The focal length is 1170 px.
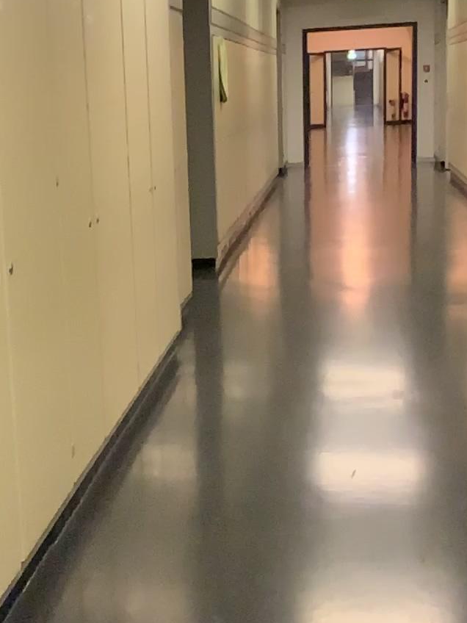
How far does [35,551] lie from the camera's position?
3517 millimetres

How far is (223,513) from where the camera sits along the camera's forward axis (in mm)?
3888

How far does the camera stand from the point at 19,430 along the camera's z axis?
3.17 metres

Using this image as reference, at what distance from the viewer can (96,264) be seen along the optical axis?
425 centimetres
